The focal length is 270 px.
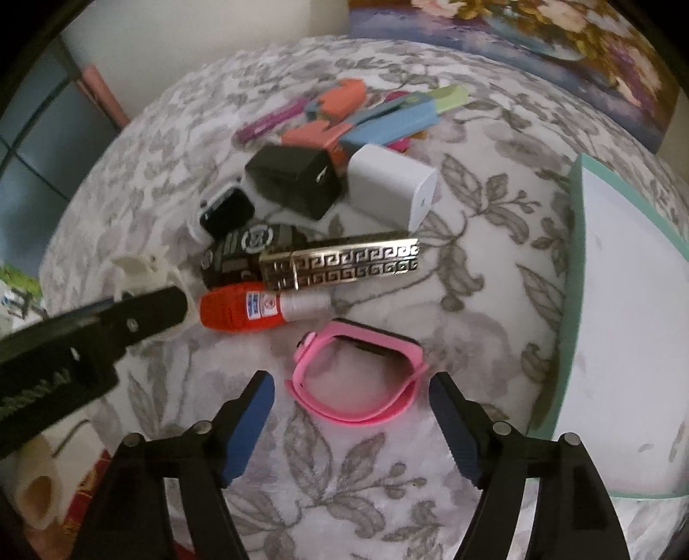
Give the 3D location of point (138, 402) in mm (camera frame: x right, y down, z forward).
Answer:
(-160, 75, 143)

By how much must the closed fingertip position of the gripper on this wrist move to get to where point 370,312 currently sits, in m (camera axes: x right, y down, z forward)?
(0.010, -0.031, 0.012)

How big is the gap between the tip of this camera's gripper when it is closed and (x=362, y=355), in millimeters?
13

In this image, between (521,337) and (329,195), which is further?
(329,195)

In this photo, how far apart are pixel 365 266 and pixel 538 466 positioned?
0.11 metres

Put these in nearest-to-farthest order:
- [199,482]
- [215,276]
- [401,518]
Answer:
[199,482] → [401,518] → [215,276]

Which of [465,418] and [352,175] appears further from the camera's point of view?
[352,175]

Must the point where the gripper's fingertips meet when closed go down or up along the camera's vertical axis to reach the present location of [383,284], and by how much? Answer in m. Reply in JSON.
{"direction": "up", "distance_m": 0.047}

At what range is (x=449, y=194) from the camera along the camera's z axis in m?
0.16

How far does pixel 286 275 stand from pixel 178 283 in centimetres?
5.7

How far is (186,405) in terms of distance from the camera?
0.454 ft

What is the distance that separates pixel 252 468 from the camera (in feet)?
0.40

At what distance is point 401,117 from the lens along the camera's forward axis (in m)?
0.13

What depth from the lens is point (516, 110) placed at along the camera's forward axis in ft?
0.59

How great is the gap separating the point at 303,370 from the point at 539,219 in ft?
0.59

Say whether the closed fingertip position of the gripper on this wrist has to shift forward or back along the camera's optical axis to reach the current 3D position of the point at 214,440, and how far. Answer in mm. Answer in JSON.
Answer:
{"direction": "back", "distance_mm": 61}

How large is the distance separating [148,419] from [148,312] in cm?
11.5

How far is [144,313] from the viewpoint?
0.08 meters

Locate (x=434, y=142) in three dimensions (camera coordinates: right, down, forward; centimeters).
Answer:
(6.8, -12.8, 17.5)

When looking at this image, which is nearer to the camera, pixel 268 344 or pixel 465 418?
pixel 465 418

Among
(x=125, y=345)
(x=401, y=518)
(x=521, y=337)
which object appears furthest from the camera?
(x=521, y=337)

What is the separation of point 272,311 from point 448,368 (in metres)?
0.10

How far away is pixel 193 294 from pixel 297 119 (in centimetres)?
18.9

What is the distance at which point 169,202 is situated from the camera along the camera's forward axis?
20.1cm

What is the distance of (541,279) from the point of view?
0.13 metres

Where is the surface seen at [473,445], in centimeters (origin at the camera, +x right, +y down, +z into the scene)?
(3.8, 4.4, 6.7)

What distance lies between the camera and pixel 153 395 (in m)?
0.14
